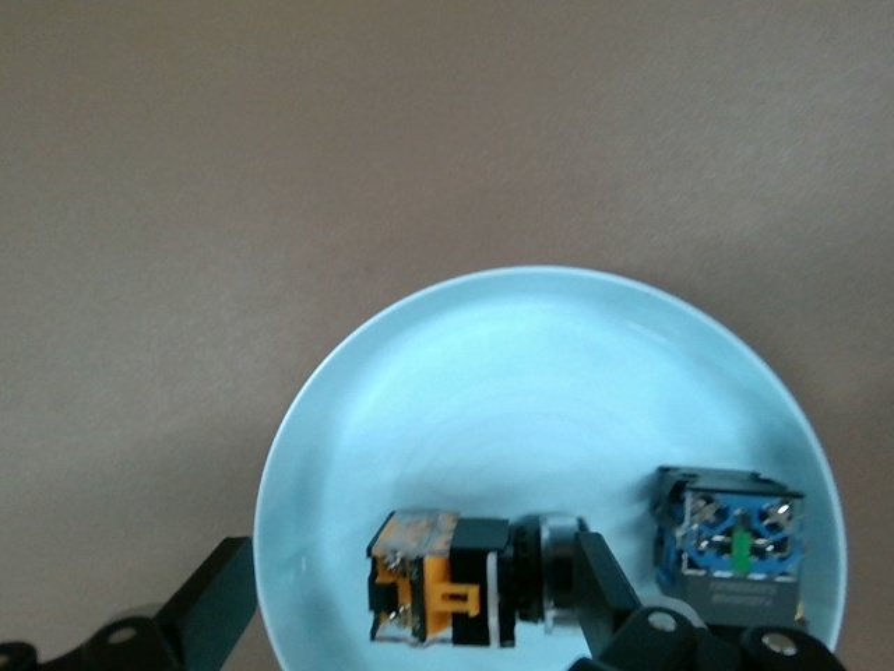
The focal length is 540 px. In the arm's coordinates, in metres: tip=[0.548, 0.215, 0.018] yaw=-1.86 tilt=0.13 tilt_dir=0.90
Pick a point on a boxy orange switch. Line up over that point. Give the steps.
Boxy orange switch: at (436, 600)
Spot straight below the gripper: (417, 546)
Offset right in the image ≈ 0.007 m
Offset up in the image ≈ -0.013 m
Image right, in the arm's axes = (cos(yaw), sin(yaw)) = (cos(-1.86), sin(-1.86)) = (-0.285, -0.958)
Image up, in the arm's axes = (-sin(yaw), cos(yaw)) = (0.958, -0.285)
Move = offset right × image right + offset up × image up = 0.007 × (-0.285, -0.958) + (-0.013) × (0.958, -0.285) = (-0.014, -0.003) m
Target = tip + move = (0.548, 0.215) + (-0.014, -0.003) = (0.534, 0.212) m
Length of the move = √((-0.014)² + (-0.003)²) = 0.014 m
Lined up to begin with (within 0.02 m)? 0.014 < 0.02, so yes
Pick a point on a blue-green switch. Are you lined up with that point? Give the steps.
Blue-green switch: at (739, 550)
Spot straight below the gripper: (417, 546)
Offset right in the image ≈ 0.094 m
Offset up in the image ≈ 0.001 m
Image right, in the arm's axes = (cos(yaw), sin(yaw)) = (cos(-1.86), sin(-1.86)) = (-0.285, -0.958)
Image up, in the arm's axes = (-sin(yaw), cos(yaw)) = (0.958, -0.285)
Move = offset right × image right + offset up × image up = 0.094 × (-0.285, -0.958) + 0.001 × (0.958, -0.285) = (-0.026, -0.090) m
Target = tip + move = (0.548, 0.215) + (-0.026, -0.090) = (0.522, 0.125) m
Length of the move = √((-0.026)² + (-0.090)²) = 0.094 m
Lined up (within 0.02 m)? 0.094 ≥ 0.02, so no
